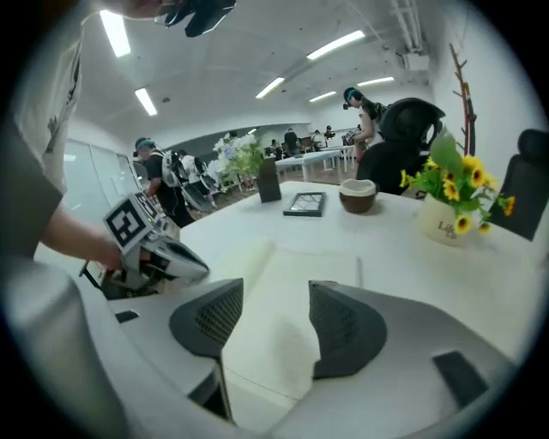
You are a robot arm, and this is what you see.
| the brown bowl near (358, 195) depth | 0.27 meters |
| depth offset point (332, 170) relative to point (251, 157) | 3.77 meters |
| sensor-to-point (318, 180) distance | 3.43 meters |
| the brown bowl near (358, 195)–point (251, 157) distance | 0.33 meters |
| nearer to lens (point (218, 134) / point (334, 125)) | Point (218, 134) |
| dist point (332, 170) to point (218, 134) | 4.19 meters |
